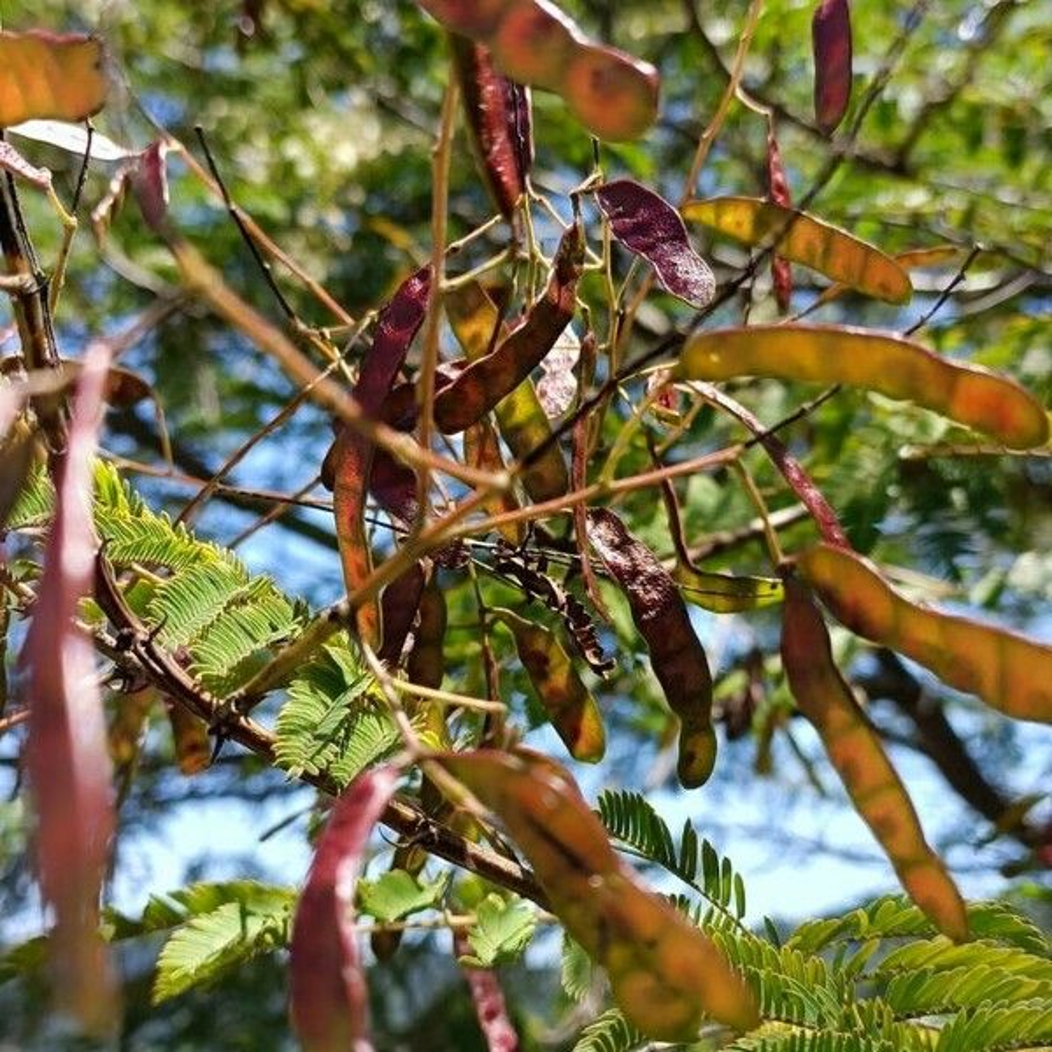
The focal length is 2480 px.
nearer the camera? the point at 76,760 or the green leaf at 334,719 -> The point at 76,760
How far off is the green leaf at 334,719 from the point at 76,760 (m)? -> 0.203m
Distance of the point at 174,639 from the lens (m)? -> 0.601m
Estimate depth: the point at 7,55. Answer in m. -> 0.503m
